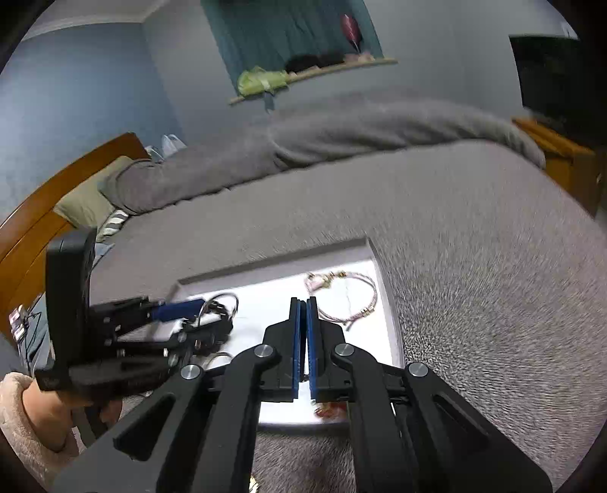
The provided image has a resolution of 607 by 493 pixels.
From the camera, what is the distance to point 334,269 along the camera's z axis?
0.909 ft

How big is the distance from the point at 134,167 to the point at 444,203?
1.522 meters

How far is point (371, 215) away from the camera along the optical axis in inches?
13.80

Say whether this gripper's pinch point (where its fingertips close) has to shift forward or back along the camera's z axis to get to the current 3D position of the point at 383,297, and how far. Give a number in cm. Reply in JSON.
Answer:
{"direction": "forward", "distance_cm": 8.5}

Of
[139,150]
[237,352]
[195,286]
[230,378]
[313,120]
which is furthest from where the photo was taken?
[139,150]

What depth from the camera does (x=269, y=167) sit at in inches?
26.29

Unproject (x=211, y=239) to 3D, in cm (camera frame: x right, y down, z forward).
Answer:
(-19.1, -2.0, 47.7)

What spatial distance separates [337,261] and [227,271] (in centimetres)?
14.8

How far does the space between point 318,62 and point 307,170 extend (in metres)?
1.920

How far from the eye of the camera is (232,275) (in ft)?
1.013

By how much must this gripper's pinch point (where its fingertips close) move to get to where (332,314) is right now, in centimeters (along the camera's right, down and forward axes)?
(3.2, 3.1, 10.3)

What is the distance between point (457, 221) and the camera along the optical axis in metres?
0.269

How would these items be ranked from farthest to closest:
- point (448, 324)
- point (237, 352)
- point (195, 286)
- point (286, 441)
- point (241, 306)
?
1. point (195, 286)
2. point (241, 306)
3. point (237, 352)
4. point (448, 324)
5. point (286, 441)

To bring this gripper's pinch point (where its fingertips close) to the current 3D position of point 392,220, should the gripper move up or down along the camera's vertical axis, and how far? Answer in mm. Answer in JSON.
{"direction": "up", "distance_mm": 77}

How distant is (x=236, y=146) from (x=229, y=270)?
2.049 ft

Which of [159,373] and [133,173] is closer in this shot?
[159,373]

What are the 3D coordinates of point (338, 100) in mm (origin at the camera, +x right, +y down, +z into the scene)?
(184, -720, 963)

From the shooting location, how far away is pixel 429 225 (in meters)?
0.285

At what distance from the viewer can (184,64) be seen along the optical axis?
1.616 metres

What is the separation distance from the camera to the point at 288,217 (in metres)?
0.434

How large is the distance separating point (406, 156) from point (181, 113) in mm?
2472

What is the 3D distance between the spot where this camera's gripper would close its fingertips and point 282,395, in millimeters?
64

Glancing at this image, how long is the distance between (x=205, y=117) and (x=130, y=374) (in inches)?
100.44

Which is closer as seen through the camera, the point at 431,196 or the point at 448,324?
the point at 448,324

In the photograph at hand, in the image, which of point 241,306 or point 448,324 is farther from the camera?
point 241,306

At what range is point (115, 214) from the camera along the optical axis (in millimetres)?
993

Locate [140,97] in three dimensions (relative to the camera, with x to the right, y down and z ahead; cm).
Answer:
(-154.0, -145.5, 148.3)
